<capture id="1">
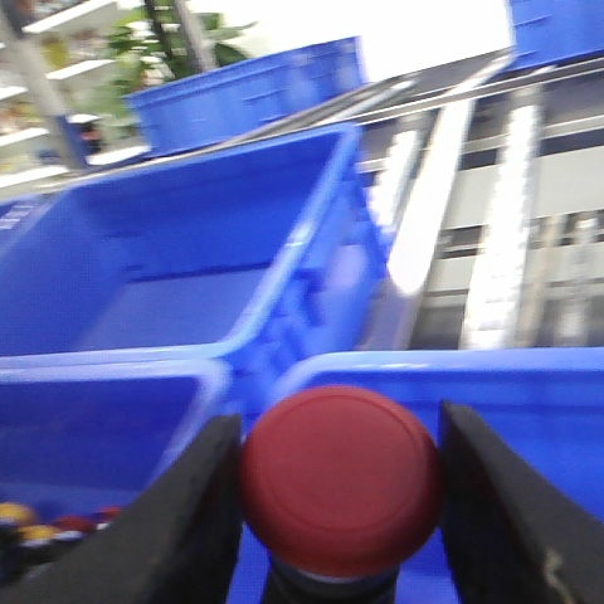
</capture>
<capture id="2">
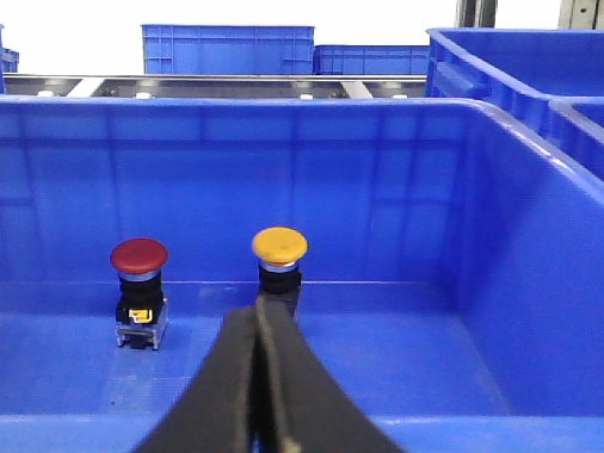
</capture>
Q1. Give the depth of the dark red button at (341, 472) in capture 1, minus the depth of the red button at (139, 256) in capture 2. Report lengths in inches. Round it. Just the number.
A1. -12

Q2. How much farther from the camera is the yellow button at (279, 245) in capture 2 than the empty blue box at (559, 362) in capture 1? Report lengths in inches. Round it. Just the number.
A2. 4

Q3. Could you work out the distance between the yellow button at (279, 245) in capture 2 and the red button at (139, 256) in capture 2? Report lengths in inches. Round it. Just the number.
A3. 4

